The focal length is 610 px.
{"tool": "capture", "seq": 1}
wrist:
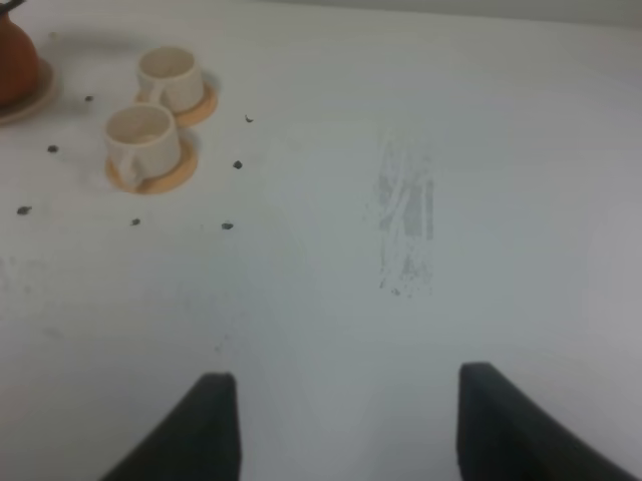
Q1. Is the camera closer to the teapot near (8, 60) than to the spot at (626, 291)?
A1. No.

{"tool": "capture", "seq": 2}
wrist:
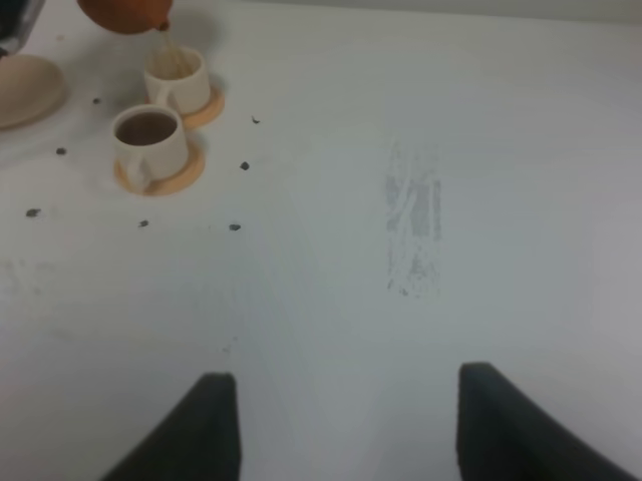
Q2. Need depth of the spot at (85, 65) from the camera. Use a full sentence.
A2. The spot at (85, 65) lies at roughly 61.9 cm from the camera.

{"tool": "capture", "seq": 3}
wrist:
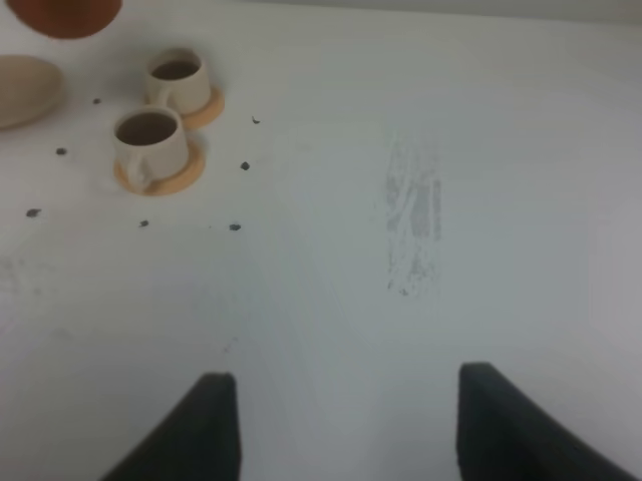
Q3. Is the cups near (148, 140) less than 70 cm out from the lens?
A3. Yes.

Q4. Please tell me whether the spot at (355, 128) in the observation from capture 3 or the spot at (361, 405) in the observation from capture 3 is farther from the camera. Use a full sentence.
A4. Given the spot at (355, 128) in the observation from capture 3 and the spot at (361, 405) in the observation from capture 3, the farther one from the lens is the spot at (355, 128) in the observation from capture 3.

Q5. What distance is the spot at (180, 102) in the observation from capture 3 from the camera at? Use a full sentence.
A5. The image puts the spot at (180, 102) in the observation from capture 3 at a depth of 53.9 cm.

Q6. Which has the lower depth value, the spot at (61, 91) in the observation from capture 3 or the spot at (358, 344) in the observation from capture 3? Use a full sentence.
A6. From the camera's viewpoint, the closer of the spot at (61, 91) in the observation from capture 3 and the spot at (358, 344) in the observation from capture 3 is the spot at (358, 344) in the observation from capture 3.

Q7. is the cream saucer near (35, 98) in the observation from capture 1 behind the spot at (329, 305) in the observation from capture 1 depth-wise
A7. Yes.

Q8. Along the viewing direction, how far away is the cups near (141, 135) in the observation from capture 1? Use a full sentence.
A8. The camera sees the cups near (141, 135) in the observation from capture 1 at a depth of 50.1 cm.

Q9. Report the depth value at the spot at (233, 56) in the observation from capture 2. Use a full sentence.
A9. The spot at (233, 56) in the observation from capture 2 appears at a camera distance of 63.2 cm.

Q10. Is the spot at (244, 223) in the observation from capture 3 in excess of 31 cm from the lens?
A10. Yes.

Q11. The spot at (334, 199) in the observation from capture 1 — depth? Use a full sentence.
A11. The camera depth at the spot at (334, 199) in the observation from capture 1 is 49.1 cm.

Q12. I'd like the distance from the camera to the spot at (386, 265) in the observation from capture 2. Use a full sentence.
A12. The distance between the camera and the spot at (386, 265) in the observation from capture 2 comes out to 44.5 cm.

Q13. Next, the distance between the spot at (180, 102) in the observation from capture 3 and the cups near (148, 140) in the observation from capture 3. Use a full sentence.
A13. The cups near (148, 140) in the observation from capture 3 lies at a distance from the spot at (180, 102) in the observation from capture 3 of about 6.1 cm.

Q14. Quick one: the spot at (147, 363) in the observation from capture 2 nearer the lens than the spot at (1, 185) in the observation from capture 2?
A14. Yes.

